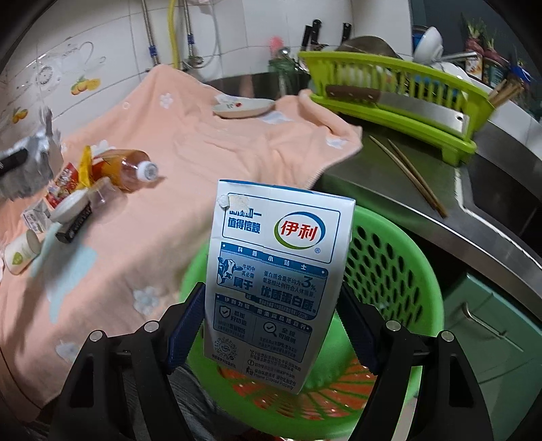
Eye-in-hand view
How far does the camera sit from the spot at pixel (307, 335) in cm?

8.7

Between the spot at pixel (422, 267) and the spot at pixel (143, 91), how far is it in cm?

75.5

What distance is the spot at pixel (173, 156) from the camera at in cm?

35.2

Say which is nearer to the lens: the spot at pixel (175, 226) or the spot at pixel (143, 91).

spot at pixel (175, 226)

Calculate the distance from the spot at pixel (175, 226) to the spot at pixel (307, 335). Report lengths in cm.

19.2

